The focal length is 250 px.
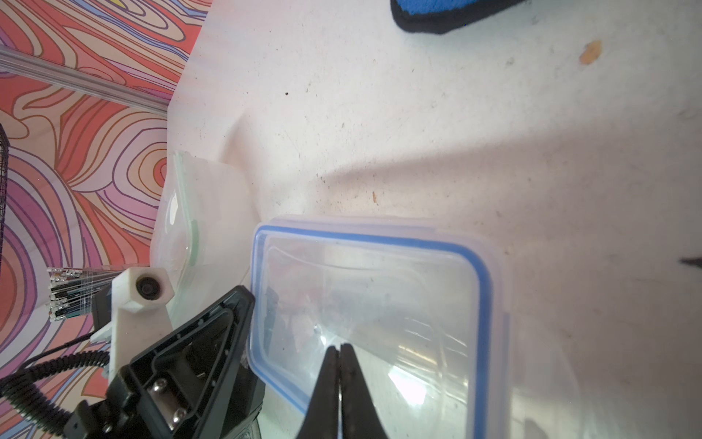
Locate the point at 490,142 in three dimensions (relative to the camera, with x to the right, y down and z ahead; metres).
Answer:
(0.071, -0.034, 0.116)

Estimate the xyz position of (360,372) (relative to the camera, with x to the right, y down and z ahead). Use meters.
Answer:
(0.007, 0.045, 0.077)

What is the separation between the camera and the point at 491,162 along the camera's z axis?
0.115m

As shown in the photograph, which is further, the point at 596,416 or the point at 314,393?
the point at 596,416

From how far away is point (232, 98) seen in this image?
1.132ft

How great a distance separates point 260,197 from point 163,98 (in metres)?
0.693

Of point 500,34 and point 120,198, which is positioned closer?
point 500,34

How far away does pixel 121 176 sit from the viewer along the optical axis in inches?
25.62

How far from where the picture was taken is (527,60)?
0.107 metres

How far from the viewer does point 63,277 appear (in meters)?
0.429

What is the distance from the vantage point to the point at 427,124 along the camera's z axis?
138 mm

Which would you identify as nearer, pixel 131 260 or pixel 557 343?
pixel 557 343

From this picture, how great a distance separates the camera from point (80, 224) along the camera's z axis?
0.583 metres

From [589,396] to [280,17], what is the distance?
13.68 inches

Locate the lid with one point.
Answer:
(379, 289)

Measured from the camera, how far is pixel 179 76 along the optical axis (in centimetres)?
65.7

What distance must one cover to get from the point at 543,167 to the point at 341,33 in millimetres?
169

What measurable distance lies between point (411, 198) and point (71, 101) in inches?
34.72
